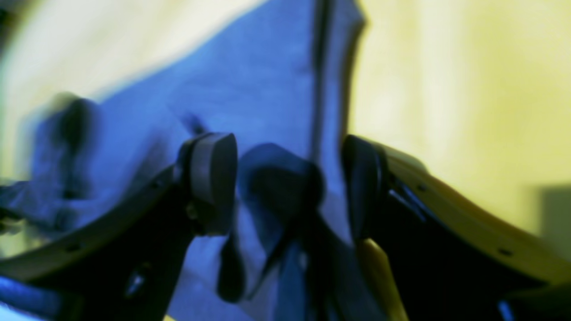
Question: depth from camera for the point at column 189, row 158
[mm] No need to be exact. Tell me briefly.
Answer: 83 millimeters, roughly.

